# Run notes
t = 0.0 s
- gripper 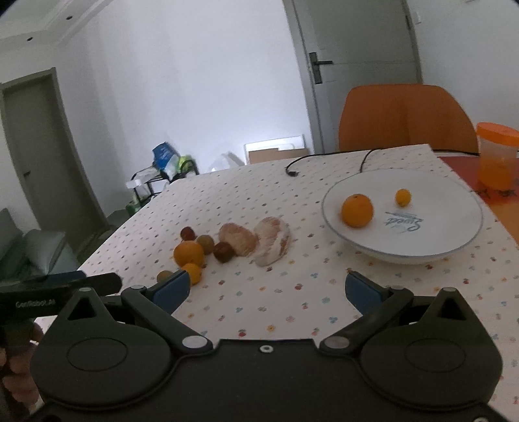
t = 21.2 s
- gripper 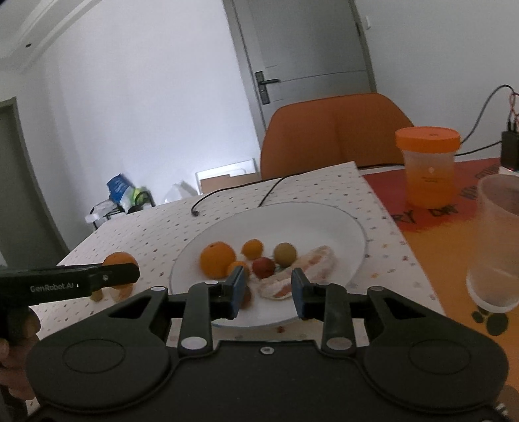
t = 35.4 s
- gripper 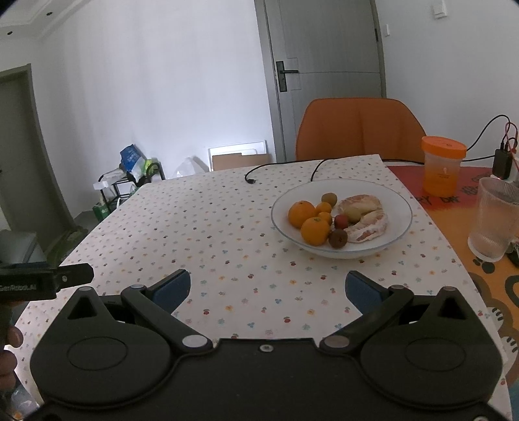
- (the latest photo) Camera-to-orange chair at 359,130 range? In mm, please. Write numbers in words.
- Seven hundred forty-three millimetres
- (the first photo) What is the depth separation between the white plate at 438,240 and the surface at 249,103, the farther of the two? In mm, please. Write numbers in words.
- One thousand three hundred eighty-nine millimetres
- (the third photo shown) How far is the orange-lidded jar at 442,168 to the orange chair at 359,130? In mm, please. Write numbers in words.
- Four hundred thirty-three millimetres
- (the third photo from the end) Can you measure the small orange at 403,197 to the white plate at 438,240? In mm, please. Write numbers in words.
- Eighty-three millimetres
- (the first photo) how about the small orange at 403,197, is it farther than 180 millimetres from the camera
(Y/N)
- Y
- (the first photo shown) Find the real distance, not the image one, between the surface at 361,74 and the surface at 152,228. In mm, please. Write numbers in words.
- One thousand five hundred fifty-nine millimetres
